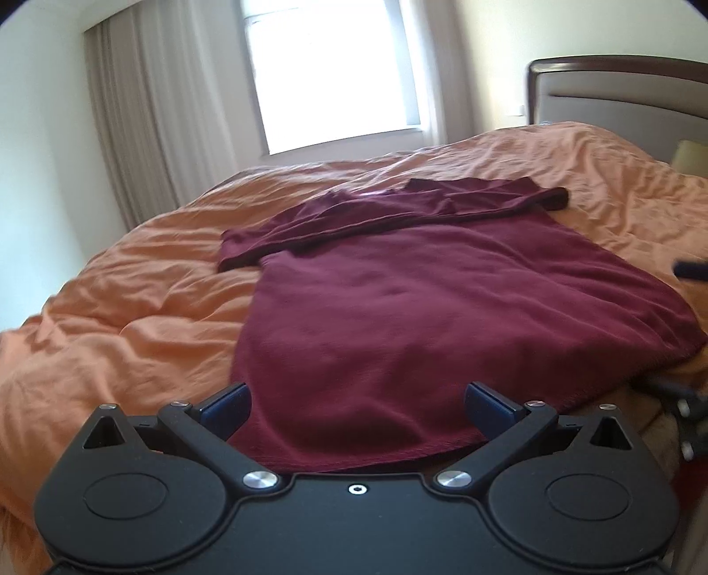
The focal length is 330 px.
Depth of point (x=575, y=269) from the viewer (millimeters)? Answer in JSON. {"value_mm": 292}
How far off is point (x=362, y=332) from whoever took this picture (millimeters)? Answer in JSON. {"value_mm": 220}
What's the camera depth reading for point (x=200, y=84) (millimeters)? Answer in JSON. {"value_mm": 2047}
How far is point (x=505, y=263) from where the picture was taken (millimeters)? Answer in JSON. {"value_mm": 316}
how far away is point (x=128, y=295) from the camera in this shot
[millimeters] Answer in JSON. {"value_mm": 389}
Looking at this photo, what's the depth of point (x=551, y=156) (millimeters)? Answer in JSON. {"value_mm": 699}
